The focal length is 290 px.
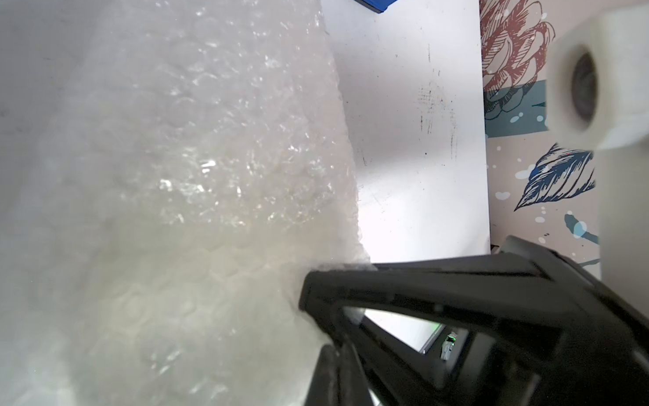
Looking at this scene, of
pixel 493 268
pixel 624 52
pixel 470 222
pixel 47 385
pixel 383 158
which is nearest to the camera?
pixel 624 52

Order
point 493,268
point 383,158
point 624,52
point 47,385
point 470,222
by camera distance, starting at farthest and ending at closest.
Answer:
point 470,222 → point 383,158 → point 47,385 → point 493,268 → point 624,52

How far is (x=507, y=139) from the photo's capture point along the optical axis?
0.57m

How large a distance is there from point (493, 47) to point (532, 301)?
0.62 metres

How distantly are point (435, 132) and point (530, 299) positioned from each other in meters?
0.34

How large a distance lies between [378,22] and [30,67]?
0.862 feet

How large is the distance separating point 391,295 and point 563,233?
611 mm

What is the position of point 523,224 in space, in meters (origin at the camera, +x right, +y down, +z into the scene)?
(0.401, 0.040, 0.582)

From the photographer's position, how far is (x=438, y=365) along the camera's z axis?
0.12 metres

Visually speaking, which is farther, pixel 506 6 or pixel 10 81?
pixel 506 6

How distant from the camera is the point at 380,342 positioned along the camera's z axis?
0.364 feet

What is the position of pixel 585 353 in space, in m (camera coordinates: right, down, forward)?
(0.062, 0.034, 0.069)

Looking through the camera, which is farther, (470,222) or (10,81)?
(470,222)

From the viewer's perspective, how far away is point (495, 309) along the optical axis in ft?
0.26

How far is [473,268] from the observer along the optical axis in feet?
0.33

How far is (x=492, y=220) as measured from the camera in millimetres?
624

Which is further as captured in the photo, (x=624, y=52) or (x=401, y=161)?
(x=401, y=161)

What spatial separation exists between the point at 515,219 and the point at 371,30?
503 mm

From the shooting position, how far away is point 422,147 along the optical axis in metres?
0.36

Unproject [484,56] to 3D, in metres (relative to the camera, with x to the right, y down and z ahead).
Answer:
(0.320, -0.273, 0.564)

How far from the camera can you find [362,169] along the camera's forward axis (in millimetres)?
271

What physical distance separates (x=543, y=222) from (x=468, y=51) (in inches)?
13.34

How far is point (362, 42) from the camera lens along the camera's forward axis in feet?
0.87
